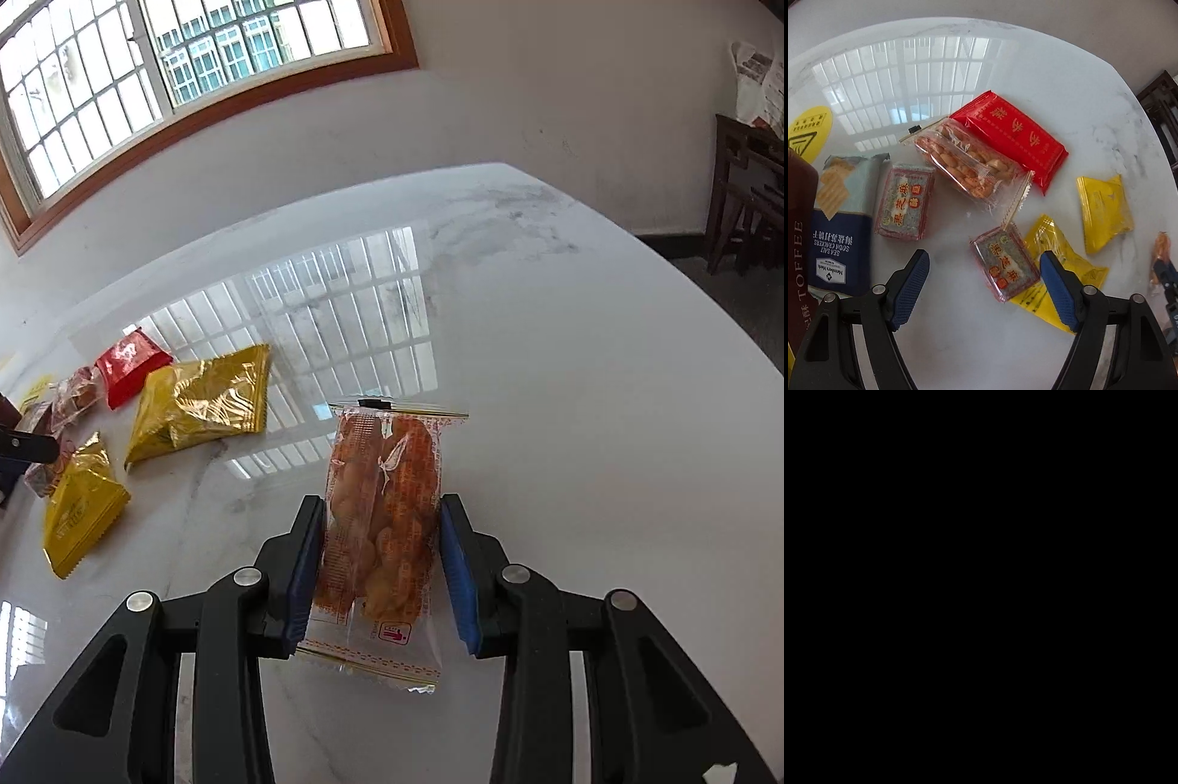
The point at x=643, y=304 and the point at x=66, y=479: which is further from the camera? Of the point at x=643, y=304 and the point at x=66, y=479, the one farther from the camera is the point at x=643, y=304.
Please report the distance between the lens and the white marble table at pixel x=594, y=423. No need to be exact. Measured from the camera, the white marble table at pixel x=594, y=423 is 14 cm away.
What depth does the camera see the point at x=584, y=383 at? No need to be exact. The point at x=584, y=383 appears at a camera distance of 16 cm.
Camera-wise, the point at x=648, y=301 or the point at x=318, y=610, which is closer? Of the two, the point at x=648, y=301 and the point at x=318, y=610, the one nearest the camera is the point at x=318, y=610.
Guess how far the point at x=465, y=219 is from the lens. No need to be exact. Along the camera's viewing axis, the point at x=465, y=219 is 32 cm out.
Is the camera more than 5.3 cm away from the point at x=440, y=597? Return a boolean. True
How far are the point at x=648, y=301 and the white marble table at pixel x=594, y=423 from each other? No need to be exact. A string stretched from the point at x=648, y=301 to the white marble table at pixel x=594, y=423 would measure 12 cm.
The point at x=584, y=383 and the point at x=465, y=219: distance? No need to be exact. Going straight from the point at x=584, y=383 to the point at x=465, y=219 covers 23 cm.
